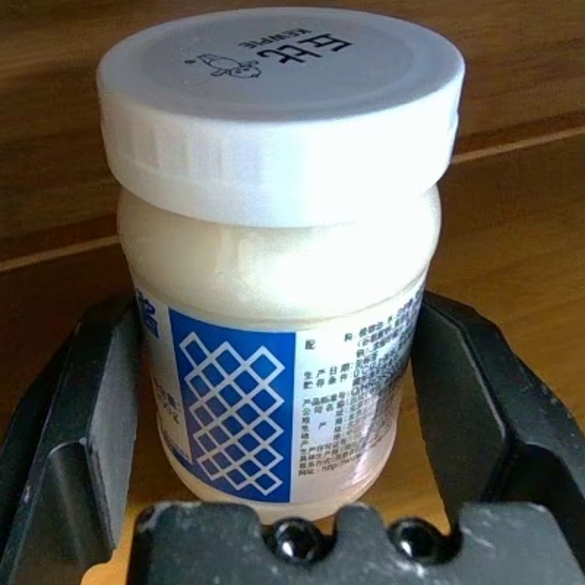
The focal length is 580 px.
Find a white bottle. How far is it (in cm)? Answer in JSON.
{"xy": [278, 139], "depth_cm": 6.5}
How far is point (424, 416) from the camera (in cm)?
10.5
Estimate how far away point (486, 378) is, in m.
0.08
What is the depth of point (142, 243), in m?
0.08
